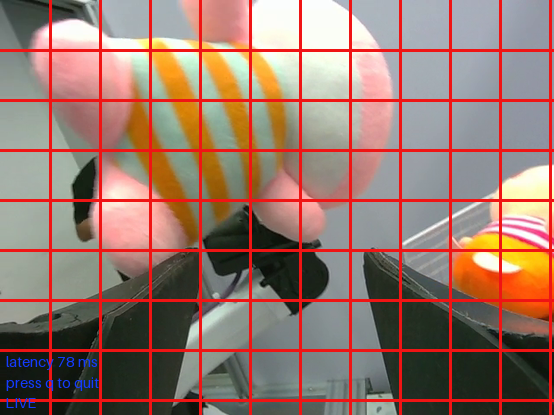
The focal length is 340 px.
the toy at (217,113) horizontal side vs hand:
left
